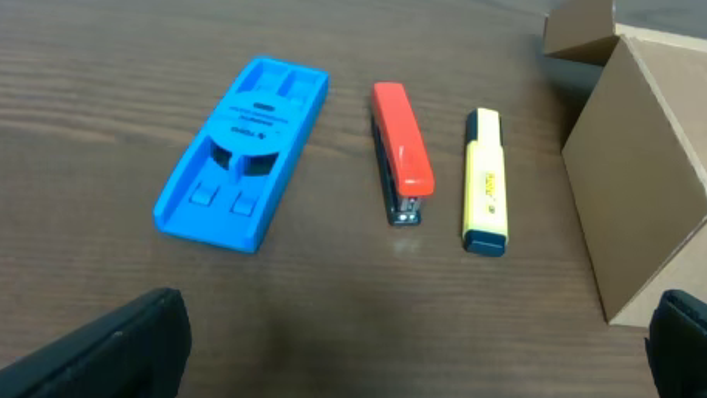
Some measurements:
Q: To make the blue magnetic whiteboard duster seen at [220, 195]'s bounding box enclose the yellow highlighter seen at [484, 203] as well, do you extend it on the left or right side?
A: Right.
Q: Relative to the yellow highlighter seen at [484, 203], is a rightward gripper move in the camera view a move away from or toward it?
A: Toward.
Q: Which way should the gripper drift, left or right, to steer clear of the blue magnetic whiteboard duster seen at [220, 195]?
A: Right.
